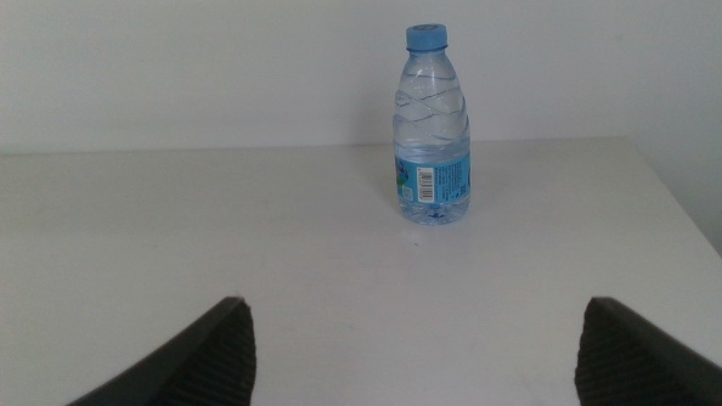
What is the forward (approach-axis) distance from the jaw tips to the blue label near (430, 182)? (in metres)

0.339

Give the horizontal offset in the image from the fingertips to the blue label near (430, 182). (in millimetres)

right by 28

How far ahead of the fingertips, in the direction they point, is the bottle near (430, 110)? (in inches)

13.4

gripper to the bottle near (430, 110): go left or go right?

right

